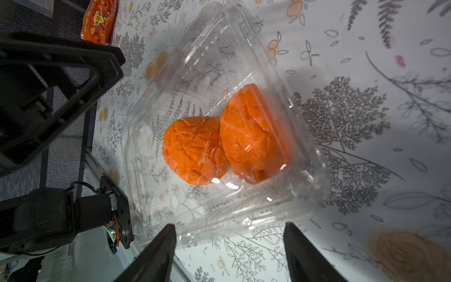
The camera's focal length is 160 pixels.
Q1. Gripper needs to face the container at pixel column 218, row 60. What's the shift across and up/down (centimetres)? A rough figure will do. Format: JSON Positive means right and up.
A1. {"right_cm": -1, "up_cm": 9}

Q2. The orange at pixel column 193, row 151: nearer than 15 centimeters to the end effector's fingertips? Format: JSON
A2. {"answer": true}

Q3. Forward distance along the approach axis, fingertips to the container (centimetres)? A rough figure will do. Format: JSON
A3. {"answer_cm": 15}

